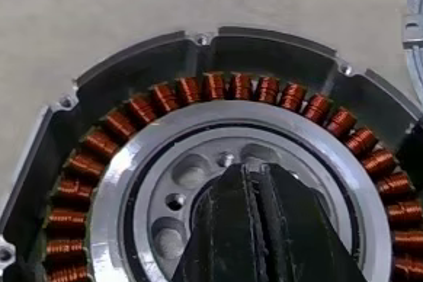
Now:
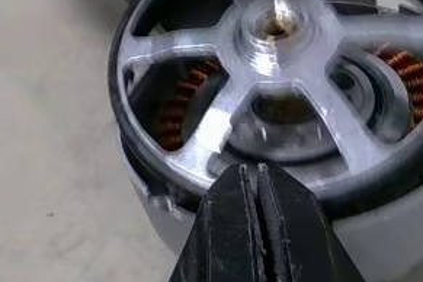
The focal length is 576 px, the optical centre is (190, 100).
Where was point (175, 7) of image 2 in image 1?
moved
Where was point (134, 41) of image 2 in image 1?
moved
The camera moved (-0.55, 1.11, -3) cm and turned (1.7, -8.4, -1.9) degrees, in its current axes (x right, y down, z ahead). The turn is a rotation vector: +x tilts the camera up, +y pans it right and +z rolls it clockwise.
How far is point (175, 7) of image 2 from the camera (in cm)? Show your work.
Same point in image 1: it moved, so can't triangulate
Estimated depth ≈ 11.9 cm
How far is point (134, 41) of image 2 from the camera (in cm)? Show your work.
Same point in image 1: it moved, so can't triangulate
Estimated depth ≈ 11.0 cm
